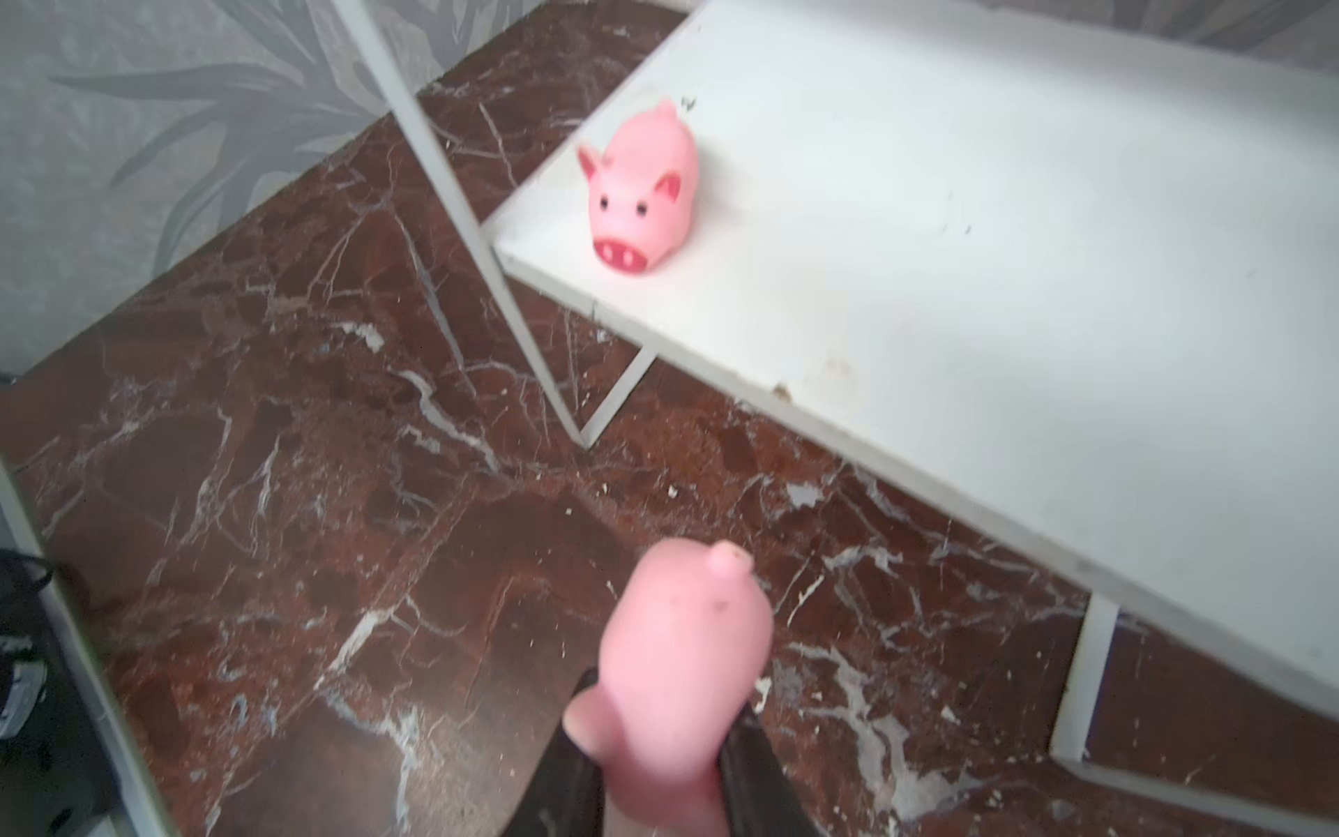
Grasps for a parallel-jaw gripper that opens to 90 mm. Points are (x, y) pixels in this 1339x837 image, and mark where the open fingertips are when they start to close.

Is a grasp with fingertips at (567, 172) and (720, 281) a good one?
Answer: Yes

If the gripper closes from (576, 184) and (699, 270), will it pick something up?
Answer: Yes

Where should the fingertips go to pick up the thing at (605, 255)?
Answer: [[586, 185], [702, 256]]

